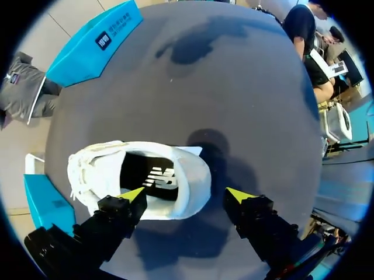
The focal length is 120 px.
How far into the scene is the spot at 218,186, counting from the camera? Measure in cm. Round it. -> 19 cm
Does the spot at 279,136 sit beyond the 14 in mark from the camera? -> no
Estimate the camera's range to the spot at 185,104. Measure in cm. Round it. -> 22 cm
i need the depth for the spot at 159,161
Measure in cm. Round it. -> 16 cm
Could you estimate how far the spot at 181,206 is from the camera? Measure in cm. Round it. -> 9 cm
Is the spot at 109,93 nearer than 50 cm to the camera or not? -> yes
